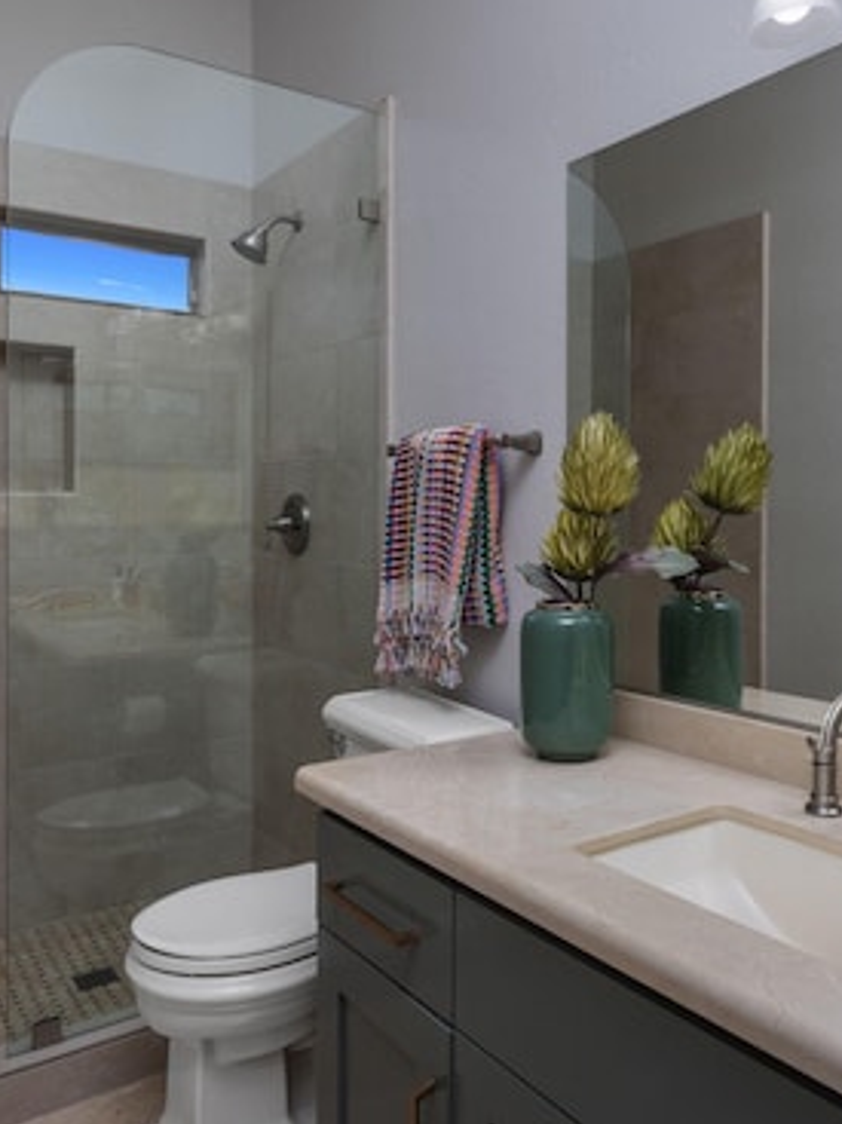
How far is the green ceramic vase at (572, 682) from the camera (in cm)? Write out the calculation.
Endpoints: (566, 603), (566, 762)
Physical span ≈ 23.9 cm
Span in pixels = 762 - 603 = 159 px
Focal length ≈ 940 px
Depth = focal length * physical span / span in pixels = 940 * 23.9 / 159 = 141.3 cm
